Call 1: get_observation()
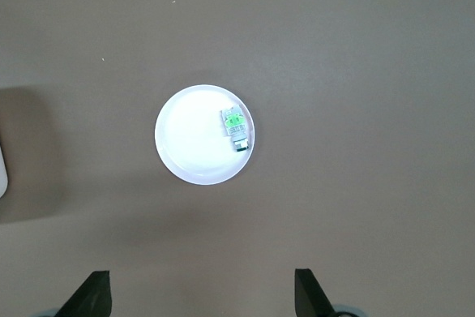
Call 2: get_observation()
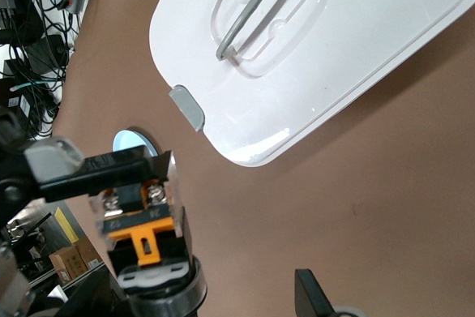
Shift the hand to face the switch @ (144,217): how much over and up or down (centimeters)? 2.4 centimeters to the left and 3.8 centimeters up.
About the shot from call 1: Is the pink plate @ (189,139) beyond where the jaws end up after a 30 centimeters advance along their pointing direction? Yes.
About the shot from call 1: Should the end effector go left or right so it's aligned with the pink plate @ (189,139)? Left.
